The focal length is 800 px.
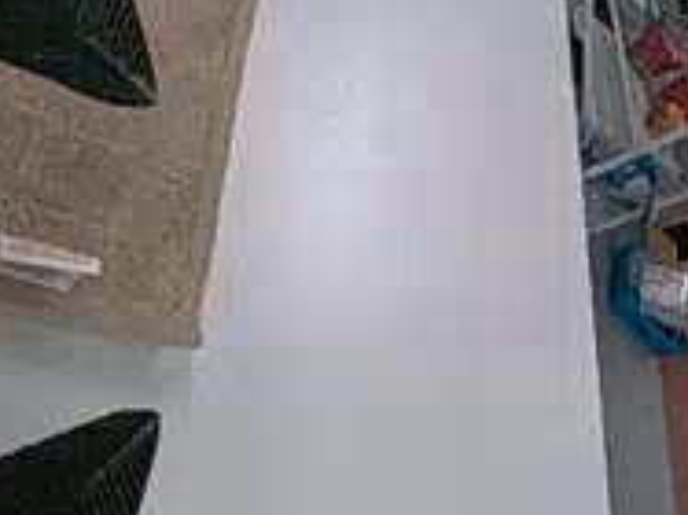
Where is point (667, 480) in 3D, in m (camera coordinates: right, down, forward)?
(0.854, 0.589, 2.014)

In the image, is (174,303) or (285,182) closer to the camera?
(174,303)

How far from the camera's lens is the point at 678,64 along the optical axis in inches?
64.99

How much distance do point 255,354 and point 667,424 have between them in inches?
81.49

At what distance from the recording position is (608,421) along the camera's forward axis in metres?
1.91

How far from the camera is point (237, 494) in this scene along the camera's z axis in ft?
0.91

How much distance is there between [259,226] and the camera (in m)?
0.32

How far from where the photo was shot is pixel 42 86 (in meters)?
0.28

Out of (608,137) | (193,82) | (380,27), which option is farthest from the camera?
(608,137)

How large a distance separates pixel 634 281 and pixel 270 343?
76.59 inches

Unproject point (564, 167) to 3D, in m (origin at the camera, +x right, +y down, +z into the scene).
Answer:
(0.141, -0.058, 0.495)

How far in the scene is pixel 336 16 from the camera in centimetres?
39.1

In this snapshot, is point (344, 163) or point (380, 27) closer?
point (344, 163)

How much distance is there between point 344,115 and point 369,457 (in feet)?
0.51

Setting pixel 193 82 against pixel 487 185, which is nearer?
pixel 193 82

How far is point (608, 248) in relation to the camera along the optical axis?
2163 millimetres

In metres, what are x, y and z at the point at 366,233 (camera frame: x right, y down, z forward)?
(0.011, -0.011, 0.359)

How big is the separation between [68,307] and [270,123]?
0.12m

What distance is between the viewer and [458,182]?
1.363ft

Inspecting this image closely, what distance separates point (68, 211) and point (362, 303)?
12.4 cm

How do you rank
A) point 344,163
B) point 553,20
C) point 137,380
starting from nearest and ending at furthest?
point 137,380, point 344,163, point 553,20

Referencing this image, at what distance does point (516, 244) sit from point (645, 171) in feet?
4.41

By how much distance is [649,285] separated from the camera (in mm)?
2086
